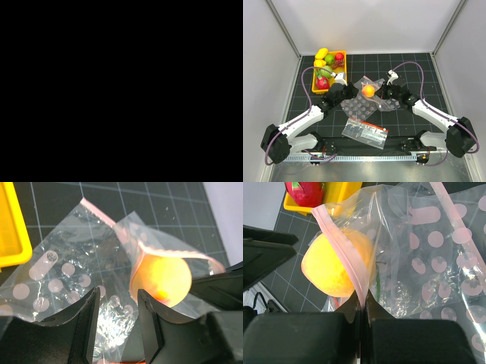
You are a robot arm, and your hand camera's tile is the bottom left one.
> What is the distance between the surface at [220, 271] and the surface at [91, 234], measured point to point? Tell me briefly.
Around 260 millimetres, point to point.
> What's the distance between the surface at [22, 293] and the surface at [118, 322]? Tell me briefly.
Around 191 millimetres.
> How far would I have to move to get from the surface at [96, 331] to the surface at [162, 258] in a straight line? Tell me briefly.
208 millimetres
